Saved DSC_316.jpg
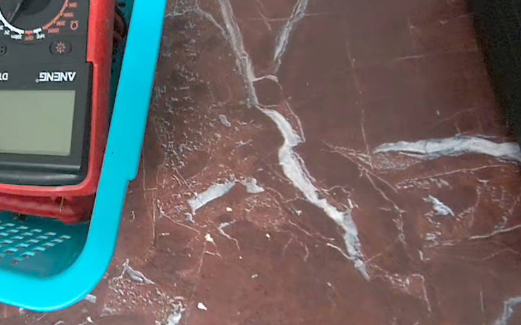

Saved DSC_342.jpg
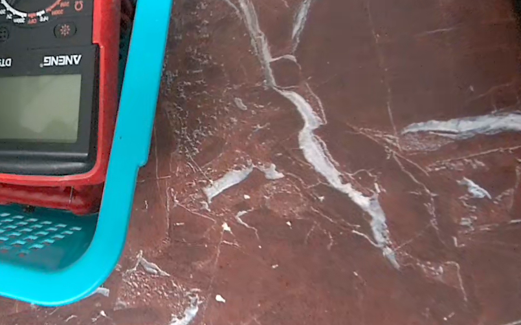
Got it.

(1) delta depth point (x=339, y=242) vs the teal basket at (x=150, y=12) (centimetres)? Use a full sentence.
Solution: Compared with the teal basket at (x=150, y=12), point (x=339, y=242) is farther from the lens by 9.0 centimeters.
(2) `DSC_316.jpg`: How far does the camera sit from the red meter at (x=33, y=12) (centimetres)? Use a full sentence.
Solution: The red meter at (x=33, y=12) sits 21.6 centimeters from the camera.
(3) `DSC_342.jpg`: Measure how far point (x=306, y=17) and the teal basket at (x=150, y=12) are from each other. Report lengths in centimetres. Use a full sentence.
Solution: The distance from point (x=306, y=17) to the teal basket at (x=150, y=12) is 14.2 centimeters.
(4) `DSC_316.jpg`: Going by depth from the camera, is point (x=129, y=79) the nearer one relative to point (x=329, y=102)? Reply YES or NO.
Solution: YES.
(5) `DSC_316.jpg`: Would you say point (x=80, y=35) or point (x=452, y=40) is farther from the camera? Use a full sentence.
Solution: Between point (x=80, y=35) and point (x=452, y=40), the object deeper in the scene is point (x=452, y=40).
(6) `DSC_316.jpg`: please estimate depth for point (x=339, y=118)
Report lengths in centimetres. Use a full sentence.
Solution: From the lens, point (x=339, y=118) is about 32.2 centimeters away.
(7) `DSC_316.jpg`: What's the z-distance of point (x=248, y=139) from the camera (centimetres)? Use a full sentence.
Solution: The depth of point (x=248, y=139) is 31.4 centimeters.
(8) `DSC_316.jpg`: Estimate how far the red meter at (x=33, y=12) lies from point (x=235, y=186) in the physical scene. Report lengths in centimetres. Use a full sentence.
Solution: The distance from point (x=235, y=186) to the red meter at (x=33, y=12) is 16.7 centimeters.
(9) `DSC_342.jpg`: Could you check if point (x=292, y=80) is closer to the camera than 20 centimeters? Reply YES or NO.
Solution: NO.
